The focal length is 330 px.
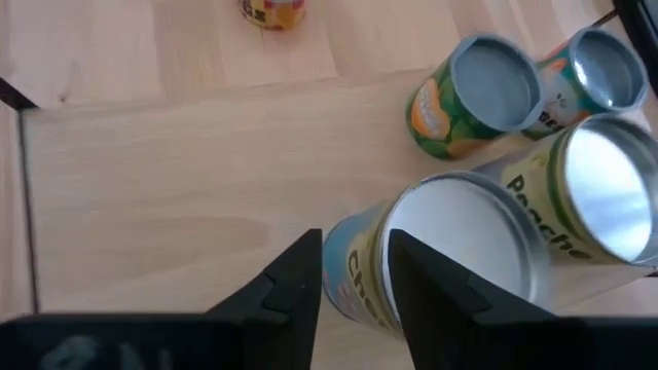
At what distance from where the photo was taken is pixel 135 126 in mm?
196

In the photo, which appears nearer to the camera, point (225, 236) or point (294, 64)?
point (225, 236)

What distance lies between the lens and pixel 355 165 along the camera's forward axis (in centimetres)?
22.0

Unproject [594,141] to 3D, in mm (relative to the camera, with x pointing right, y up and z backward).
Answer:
(115, 19, -144)

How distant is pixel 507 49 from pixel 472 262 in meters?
0.15

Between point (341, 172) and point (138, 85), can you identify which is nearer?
point (341, 172)

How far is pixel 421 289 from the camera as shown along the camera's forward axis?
0.08 metres

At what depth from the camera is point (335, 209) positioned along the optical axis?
0.689 feet

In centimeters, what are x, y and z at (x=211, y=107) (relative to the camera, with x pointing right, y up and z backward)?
(-7.4, 4.8, -20.9)

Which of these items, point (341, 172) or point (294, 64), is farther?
point (294, 64)

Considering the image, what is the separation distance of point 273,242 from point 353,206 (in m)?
0.05

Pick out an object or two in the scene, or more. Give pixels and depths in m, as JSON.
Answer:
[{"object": "orange-label can", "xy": [468, 95], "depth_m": 0.191}]

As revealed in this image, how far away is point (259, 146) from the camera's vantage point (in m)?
0.21

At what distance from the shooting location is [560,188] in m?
0.13

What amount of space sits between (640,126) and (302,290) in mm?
171

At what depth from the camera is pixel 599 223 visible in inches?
5.36

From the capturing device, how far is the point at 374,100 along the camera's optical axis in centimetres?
23.7

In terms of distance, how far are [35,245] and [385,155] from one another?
0.20 metres
